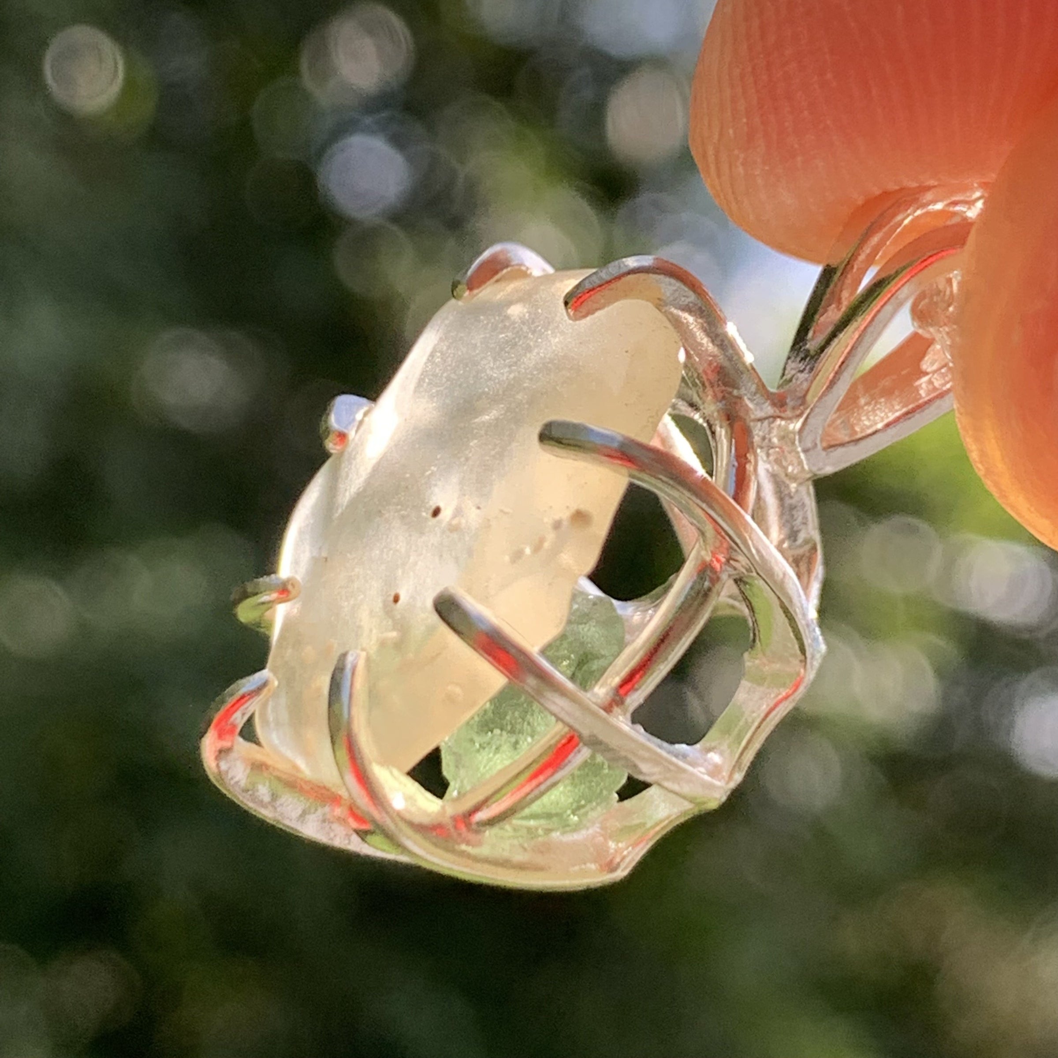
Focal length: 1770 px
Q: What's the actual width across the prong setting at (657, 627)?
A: Approximately 13mm.
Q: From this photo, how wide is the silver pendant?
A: Approximately 12mm.
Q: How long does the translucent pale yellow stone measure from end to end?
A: Approximately 14mm.
